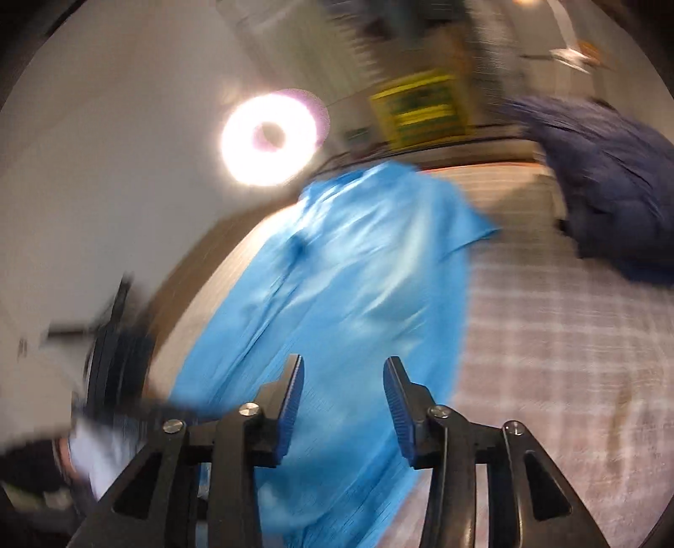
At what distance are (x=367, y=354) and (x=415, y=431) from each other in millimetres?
189

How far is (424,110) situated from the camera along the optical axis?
773mm

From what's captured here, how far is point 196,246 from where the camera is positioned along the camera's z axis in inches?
101.39

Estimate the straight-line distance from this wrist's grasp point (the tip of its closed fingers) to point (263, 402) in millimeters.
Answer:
49

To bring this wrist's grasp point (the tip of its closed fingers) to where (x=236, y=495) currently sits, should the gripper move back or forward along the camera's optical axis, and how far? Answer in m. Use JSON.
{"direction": "back", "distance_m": 0.083}

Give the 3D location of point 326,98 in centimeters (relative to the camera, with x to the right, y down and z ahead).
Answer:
(-5.5, -87.7, 94.9)

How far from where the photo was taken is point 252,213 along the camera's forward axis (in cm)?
223.0

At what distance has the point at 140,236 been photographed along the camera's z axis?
2.10 m

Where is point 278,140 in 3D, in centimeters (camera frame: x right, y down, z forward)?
(-19.6, -49.5, 73.5)

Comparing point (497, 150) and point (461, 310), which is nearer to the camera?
point (461, 310)

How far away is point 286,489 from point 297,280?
1.027 feet

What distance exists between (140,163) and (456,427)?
3168 mm

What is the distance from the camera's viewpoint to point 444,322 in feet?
0.77

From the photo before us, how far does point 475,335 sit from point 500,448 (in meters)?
0.17

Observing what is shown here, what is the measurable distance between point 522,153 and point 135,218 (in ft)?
10.21

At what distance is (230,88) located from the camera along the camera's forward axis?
1367 millimetres

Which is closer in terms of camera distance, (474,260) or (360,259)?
(474,260)

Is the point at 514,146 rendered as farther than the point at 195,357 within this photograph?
Yes

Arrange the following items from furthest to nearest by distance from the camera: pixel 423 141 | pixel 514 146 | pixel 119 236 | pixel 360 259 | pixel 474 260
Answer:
pixel 119 236, pixel 423 141, pixel 514 146, pixel 360 259, pixel 474 260

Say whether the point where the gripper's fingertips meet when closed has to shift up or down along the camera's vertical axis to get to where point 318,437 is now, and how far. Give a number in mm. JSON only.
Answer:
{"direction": "down", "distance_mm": 97}

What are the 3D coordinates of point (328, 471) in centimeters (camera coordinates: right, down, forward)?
(-0.8, 14.8, 18.0)

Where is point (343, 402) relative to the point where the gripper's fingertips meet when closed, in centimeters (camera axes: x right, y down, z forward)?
(0.4, 6.7, 10.4)

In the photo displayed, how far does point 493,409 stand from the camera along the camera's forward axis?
162 mm

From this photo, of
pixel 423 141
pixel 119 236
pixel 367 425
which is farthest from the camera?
pixel 119 236

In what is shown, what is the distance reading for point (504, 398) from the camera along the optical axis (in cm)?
16.3

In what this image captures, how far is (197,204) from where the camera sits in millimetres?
2600

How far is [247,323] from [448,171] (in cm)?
48.3
